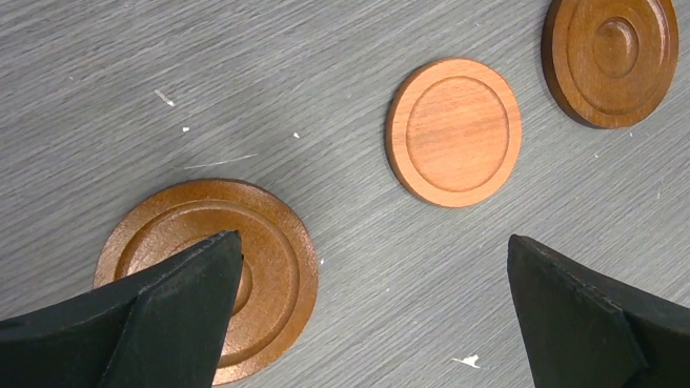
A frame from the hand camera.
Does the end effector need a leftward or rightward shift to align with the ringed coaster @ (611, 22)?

right

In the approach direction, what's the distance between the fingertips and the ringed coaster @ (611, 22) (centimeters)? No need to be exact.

19 centimeters

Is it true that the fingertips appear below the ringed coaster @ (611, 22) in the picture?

yes

